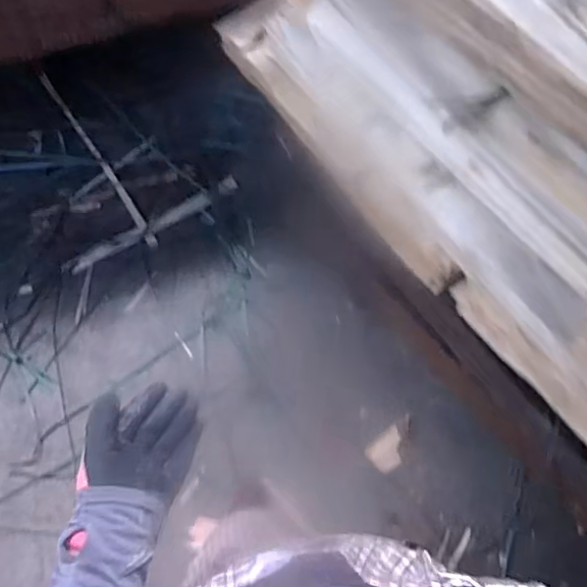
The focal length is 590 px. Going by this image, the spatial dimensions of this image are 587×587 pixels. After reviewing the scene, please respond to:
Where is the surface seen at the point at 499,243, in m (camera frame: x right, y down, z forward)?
(0.318, -0.078, 0.903)

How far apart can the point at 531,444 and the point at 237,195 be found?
929 mm

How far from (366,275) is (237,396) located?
1.391 feet

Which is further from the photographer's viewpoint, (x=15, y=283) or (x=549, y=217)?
(x=15, y=283)

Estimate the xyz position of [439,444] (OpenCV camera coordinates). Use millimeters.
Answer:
(341, 352, 1367)

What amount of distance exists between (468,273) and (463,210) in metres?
0.140

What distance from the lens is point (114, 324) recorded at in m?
1.435

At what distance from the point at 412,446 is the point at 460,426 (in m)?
0.121

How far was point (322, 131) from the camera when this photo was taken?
3.584ft

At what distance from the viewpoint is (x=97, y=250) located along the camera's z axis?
1508mm

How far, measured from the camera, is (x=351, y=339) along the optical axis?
4.712 ft

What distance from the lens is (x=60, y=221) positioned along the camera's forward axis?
5.052 feet

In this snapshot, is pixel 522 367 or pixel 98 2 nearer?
pixel 522 367

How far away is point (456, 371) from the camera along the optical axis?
1.319m

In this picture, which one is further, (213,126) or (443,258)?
(213,126)

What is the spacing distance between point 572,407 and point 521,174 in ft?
1.455

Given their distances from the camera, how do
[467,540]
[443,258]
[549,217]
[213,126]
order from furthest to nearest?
[213,126] → [467,540] → [443,258] → [549,217]

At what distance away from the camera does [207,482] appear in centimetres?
129.9

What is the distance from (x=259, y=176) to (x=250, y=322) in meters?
0.398

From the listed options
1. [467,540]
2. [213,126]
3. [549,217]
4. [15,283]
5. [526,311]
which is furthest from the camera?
[213,126]

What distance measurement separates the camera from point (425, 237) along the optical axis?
41.45 inches

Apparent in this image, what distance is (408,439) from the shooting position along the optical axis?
138.5 centimetres

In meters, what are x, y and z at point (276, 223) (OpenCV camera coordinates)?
(-0.044, -0.181, 1.520)
